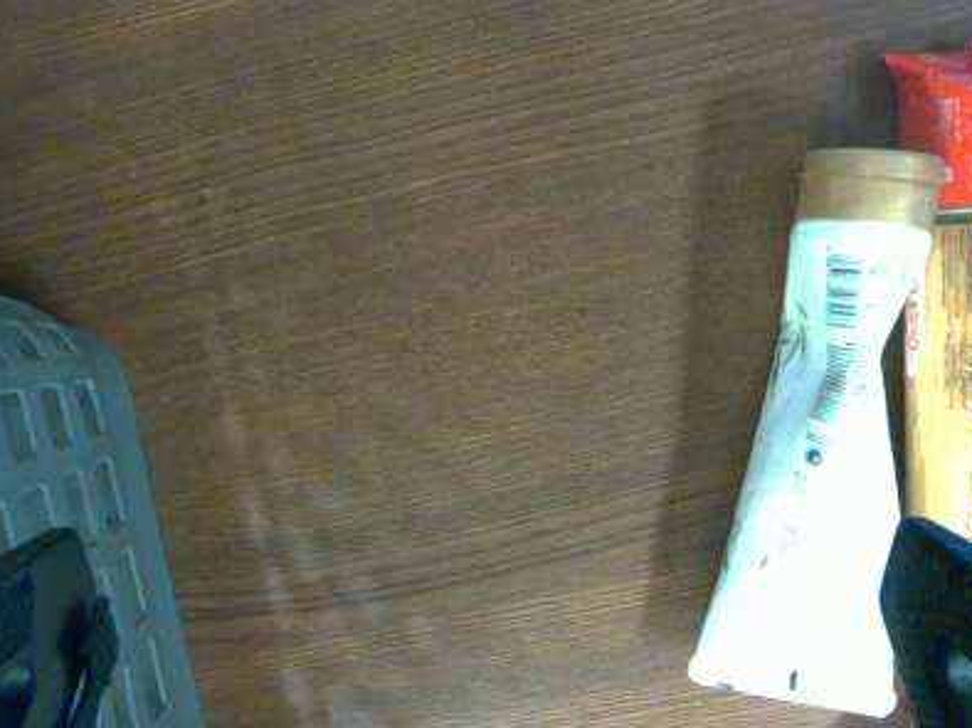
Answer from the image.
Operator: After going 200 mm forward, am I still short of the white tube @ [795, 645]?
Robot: no
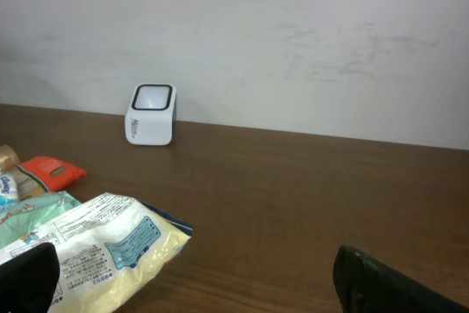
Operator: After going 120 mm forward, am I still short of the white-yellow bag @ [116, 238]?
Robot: yes
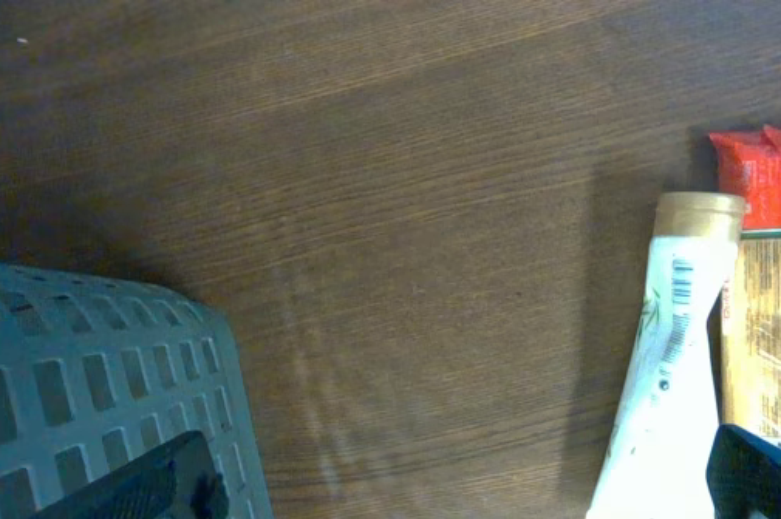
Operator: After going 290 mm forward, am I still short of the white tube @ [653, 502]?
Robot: no
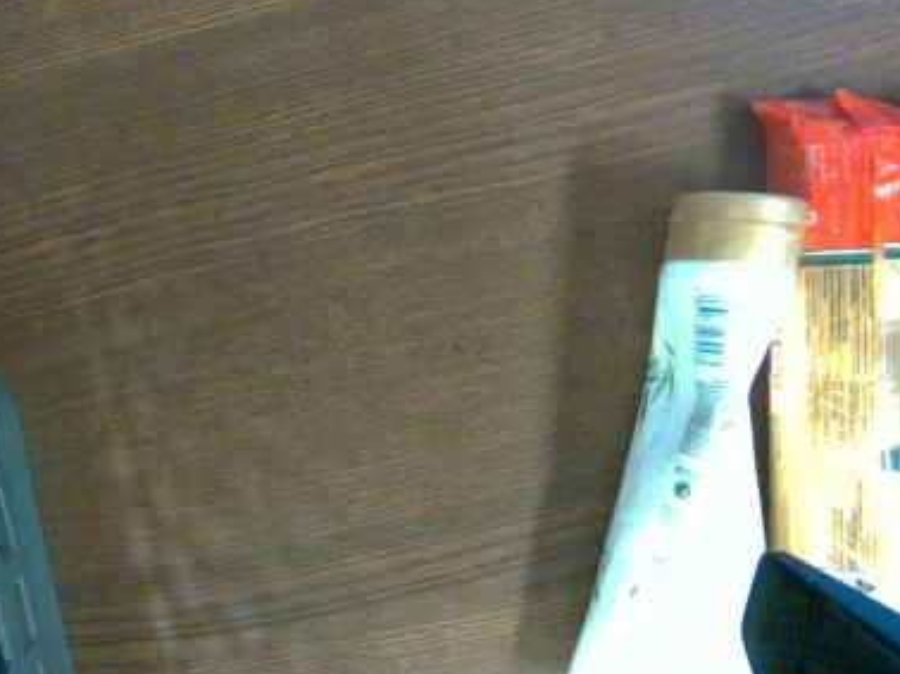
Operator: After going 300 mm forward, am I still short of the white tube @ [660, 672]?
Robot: no
